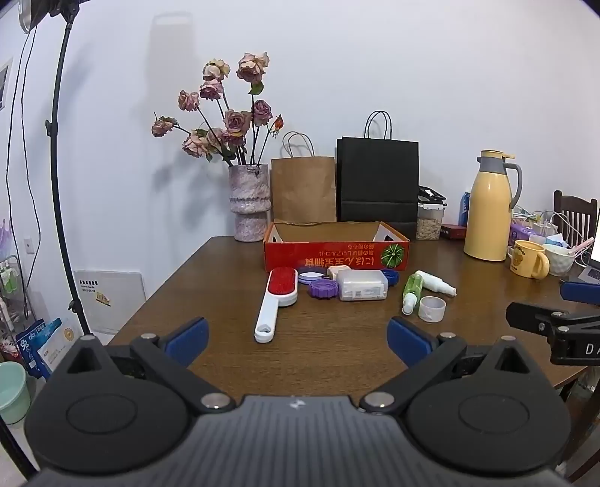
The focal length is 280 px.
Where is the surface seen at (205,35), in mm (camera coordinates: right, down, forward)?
(-343, -789, 763)

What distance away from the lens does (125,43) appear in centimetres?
73.9

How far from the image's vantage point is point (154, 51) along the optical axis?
767 mm

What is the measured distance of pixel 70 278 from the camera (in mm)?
669

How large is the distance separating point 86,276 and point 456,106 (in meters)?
1.740

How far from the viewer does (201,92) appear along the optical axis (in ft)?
1.997

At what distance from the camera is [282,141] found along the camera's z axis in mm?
895

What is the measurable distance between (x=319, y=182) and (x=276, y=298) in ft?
1.693

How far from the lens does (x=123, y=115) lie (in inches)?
33.05

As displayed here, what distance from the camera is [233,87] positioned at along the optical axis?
2.735ft

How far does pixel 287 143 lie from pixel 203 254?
458 millimetres

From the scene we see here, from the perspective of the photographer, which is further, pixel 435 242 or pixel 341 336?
pixel 435 242

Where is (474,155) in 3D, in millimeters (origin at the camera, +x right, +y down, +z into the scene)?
(691, -372, 901)

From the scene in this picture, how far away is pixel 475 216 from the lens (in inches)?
26.89

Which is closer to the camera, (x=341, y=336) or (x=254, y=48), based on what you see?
(x=341, y=336)

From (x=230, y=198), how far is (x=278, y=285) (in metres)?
0.453

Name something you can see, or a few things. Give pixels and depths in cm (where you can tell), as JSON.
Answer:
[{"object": "yellow mug", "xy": [529, 258], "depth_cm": 52.8}, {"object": "black bag", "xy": [377, 180], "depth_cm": 82.5}, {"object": "clear plastic case", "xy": [362, 285]}, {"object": "brown bag", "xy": [303, 189], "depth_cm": 87.8}, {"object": "green spray bottle", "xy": [411, 290], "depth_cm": 46.2}, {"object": "white bottle", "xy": [435, 282], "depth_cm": 49.9}]

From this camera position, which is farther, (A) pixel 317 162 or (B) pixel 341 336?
(A) pixel 317 162
